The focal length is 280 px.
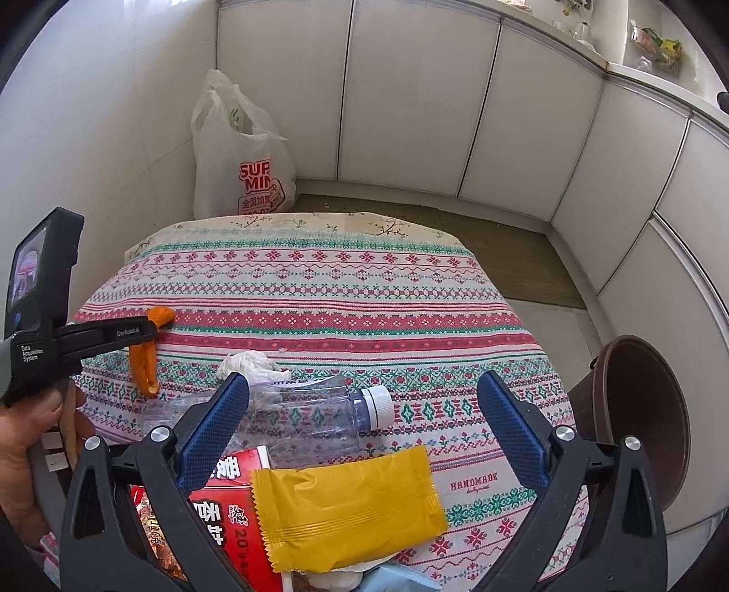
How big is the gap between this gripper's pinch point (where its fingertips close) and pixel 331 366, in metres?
0.110

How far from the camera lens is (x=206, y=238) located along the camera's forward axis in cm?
33.4

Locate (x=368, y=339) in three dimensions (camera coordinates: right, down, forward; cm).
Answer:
(0.3, 3.9, 25.9)

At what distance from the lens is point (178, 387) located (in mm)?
198

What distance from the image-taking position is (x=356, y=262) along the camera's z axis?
327 millimetres

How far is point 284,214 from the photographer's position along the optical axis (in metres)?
0.386

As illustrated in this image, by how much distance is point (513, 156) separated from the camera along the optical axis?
716 mm

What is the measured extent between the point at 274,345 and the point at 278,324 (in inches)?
0.90

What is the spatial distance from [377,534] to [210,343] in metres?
0.214

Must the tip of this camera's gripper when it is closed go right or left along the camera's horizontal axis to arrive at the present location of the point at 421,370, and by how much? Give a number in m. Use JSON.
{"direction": "right", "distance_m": 0.049}

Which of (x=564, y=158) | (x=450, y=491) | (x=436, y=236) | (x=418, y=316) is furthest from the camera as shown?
(x=564, y=158)

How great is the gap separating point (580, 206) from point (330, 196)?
0.860 m

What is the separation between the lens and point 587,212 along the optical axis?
0.660 metres

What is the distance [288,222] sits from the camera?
372mm

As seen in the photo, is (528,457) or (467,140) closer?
(528,457)

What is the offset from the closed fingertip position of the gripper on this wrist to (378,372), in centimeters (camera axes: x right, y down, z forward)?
(1.0, 2.8, 10.4)

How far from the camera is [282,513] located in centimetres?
10.0

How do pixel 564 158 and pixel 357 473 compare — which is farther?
pixel 564 158

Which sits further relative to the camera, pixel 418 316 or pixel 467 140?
pixel 467 140

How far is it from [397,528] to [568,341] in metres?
0.722

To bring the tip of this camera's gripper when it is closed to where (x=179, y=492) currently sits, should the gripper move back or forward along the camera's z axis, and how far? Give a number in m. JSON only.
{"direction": "back", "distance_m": 0.085}

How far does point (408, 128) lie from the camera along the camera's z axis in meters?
0.698

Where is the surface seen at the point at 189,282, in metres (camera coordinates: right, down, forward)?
(-0.203, -0.017, 0.280)

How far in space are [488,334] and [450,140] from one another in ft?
2.222

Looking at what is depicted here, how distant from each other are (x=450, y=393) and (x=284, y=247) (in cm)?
24.9

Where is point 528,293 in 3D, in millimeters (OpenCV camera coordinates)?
(469, -9, 708)

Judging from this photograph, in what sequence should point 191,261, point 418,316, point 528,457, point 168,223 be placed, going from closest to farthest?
1. point 528,457
2. point 418,316
3. point 191,261
4. point 168,223
